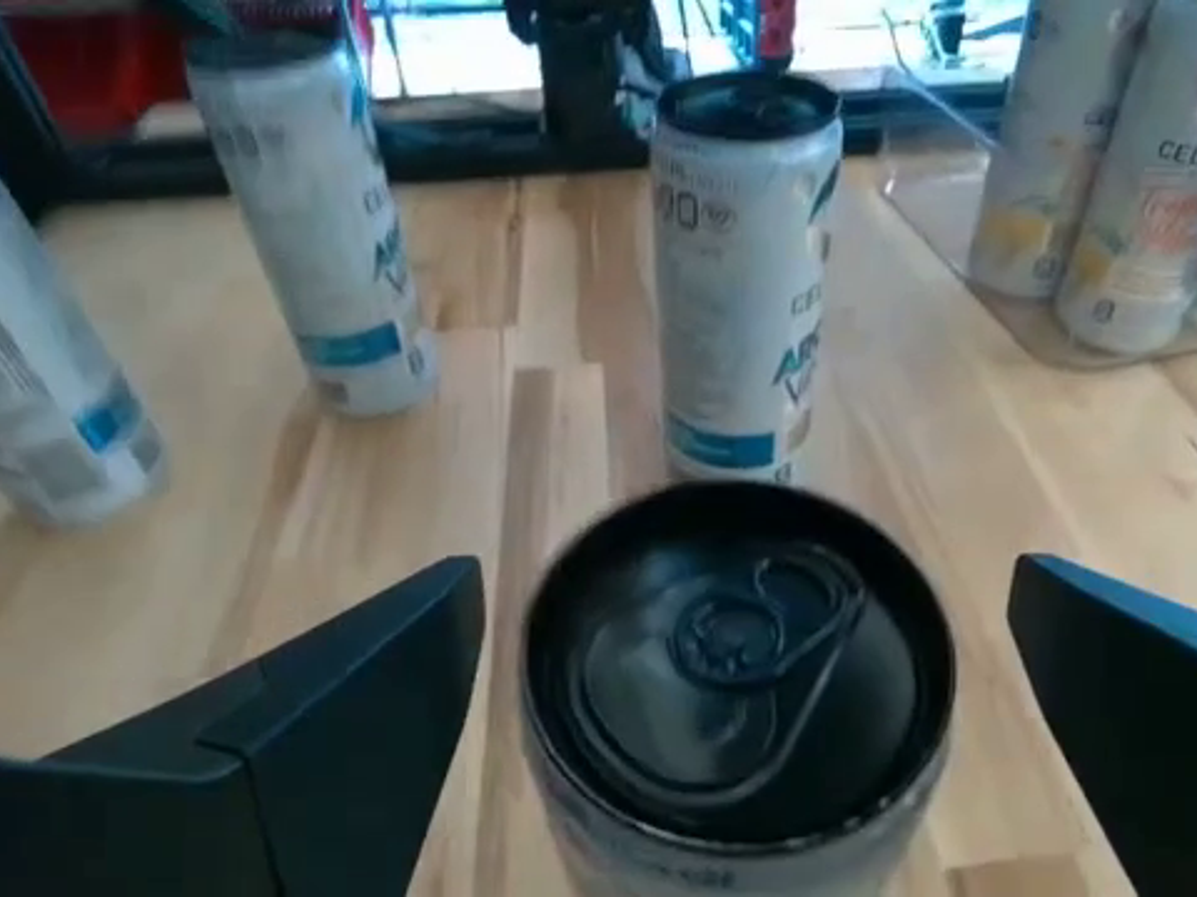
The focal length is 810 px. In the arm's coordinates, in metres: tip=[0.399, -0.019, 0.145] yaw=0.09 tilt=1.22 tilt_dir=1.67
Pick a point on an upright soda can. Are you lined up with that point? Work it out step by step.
Upright soda can: pixel (736, 654)
Spot straight below the gripper: (758, 585)
Offset right in the picture ≈ -0.003 m
Offset up in the picture ≈ -0.012 m
Picture right, in the arm's axes = (cos(yaw), sin(yaw)) = (cos(0.09), sin(0.09)) = (0.996, 0.090)
Picture up, in the arm's axes = (-sin(yaw), cos(yaw)) = (-0.090, 0.996)
Move = offset right · picture right + offset up · picture up = -0.003 · (0.996, 0.090) + (-0.012) · (-0.090, 0.996) = (-0.002, -0.012) m
Target = tip + move = (0.399, -0.019) + (-0.002, -0.012) = (0.397, -0.031) m
Length of the move = √((-0.002)² + (-0.012)²) = 0.012 m
Lined up (within 0.02 m)? 0.012 < 0.02, so yes
